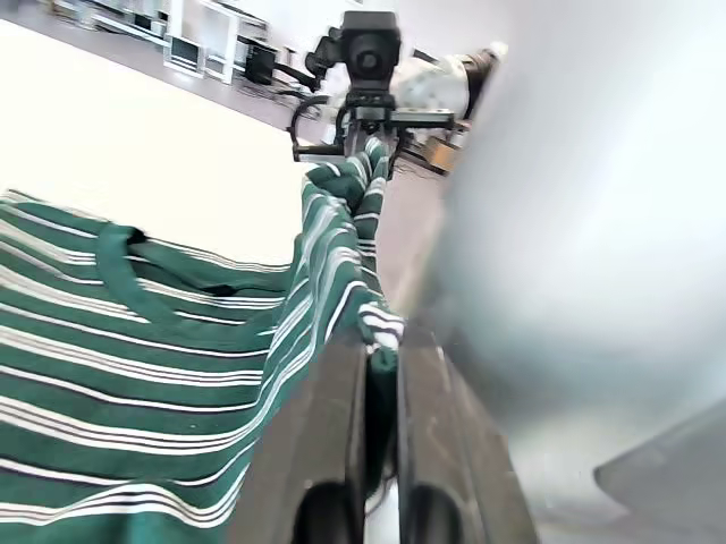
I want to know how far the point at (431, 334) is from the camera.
About 8.5 centimetres.
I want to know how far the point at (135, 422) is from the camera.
About 18.0 centimetres.
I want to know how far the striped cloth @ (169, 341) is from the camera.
About 22.2 centimetres.
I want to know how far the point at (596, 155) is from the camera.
About 13.0 centimetres.
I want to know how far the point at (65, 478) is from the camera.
About 15.7 centimetres.
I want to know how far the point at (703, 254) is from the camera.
About 11.3 centimetres.
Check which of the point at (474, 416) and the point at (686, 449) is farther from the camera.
I think the point at (686, 449).
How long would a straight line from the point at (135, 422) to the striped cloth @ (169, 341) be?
Around 5.6 centimetres.
